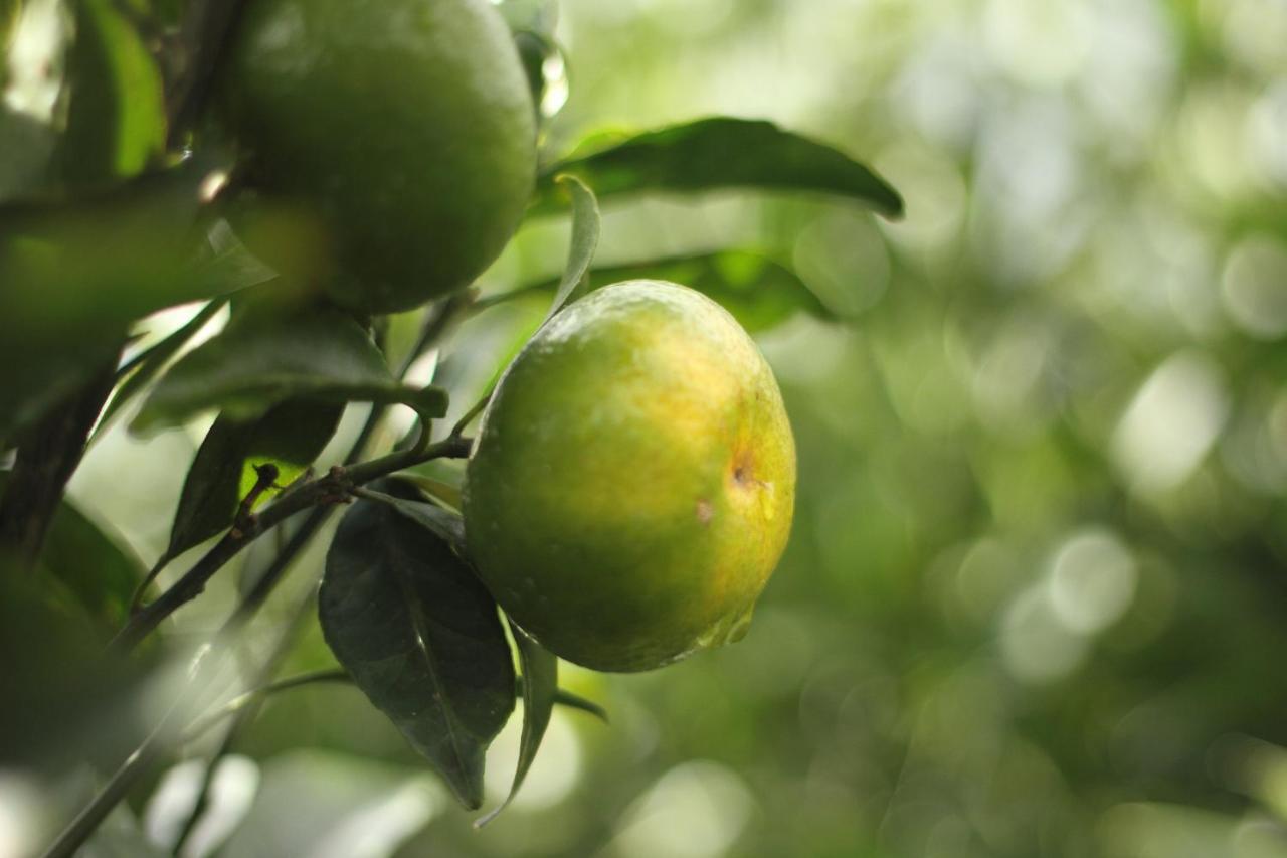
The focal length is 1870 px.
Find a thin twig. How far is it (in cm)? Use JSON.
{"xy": [270, 521], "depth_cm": 30.3}
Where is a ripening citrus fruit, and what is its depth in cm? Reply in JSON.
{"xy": [630, 478], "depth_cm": 28.6}
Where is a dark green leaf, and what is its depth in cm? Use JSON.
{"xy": [722, 165], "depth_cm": 38.5}
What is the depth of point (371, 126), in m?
0.285
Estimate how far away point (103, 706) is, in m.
0.241
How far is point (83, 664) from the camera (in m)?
0.243
